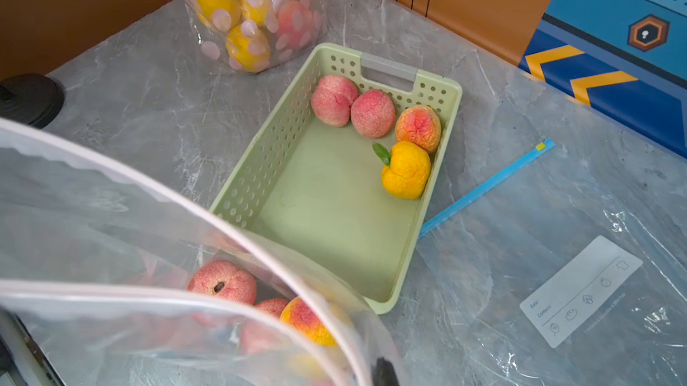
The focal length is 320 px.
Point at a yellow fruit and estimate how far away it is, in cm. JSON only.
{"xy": [405, 173], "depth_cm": 39.1}
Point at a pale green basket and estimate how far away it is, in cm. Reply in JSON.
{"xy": [304, 193], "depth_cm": 43.5}
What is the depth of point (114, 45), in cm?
55.6
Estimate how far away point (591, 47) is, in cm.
49.0
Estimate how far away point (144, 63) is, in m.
0.538
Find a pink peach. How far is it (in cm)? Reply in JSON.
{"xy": [373, 107], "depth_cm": 43.1}
